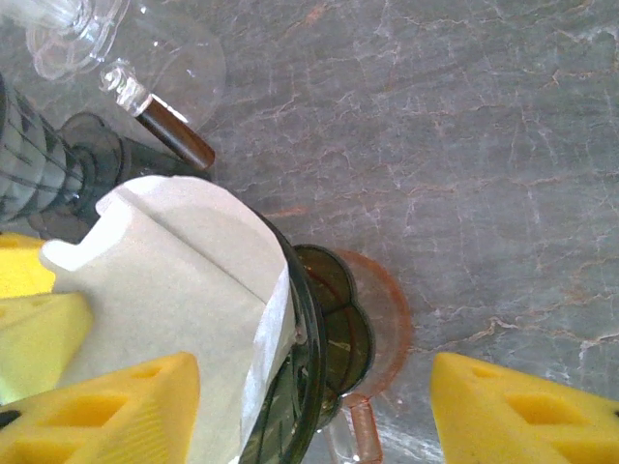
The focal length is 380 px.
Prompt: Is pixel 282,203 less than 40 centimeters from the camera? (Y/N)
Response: Y

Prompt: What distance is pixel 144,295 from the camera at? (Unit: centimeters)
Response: 13.8 centimeters

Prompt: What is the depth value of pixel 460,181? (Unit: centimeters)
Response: 25.4 centimeters

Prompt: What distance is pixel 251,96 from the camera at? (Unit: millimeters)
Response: 331 millimeters

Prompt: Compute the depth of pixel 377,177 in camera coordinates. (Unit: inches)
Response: 10.9 inches

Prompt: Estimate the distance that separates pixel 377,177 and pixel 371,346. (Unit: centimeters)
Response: 14.0 centimeters

